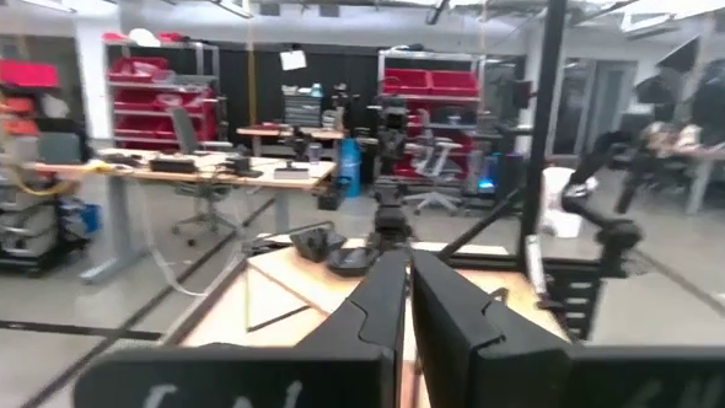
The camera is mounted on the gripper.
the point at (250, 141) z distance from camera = 4.75 m
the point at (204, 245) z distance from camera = 3.28 m
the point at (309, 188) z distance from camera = 2.25 m
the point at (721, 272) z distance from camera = 3.14 m
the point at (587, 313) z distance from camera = 1.05 m
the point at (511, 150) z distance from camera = 4.39 m
